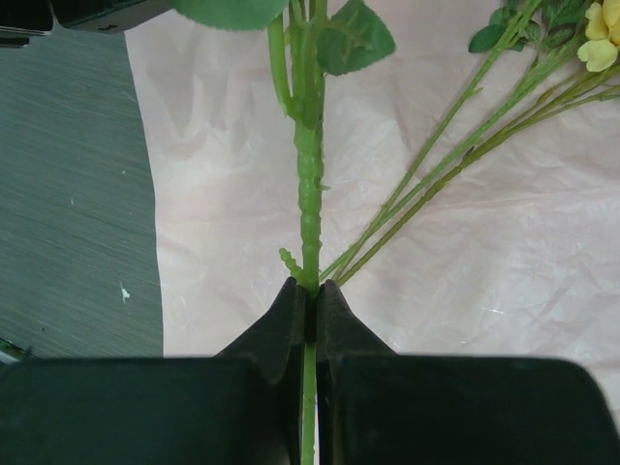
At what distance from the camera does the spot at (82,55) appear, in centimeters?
around 47.4cm

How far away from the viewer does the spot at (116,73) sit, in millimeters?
around 459mm

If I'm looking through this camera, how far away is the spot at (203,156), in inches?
around 15.1in

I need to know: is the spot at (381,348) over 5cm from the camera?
yes

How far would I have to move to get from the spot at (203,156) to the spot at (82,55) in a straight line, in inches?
around 8.8in

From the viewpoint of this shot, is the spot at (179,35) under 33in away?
yes

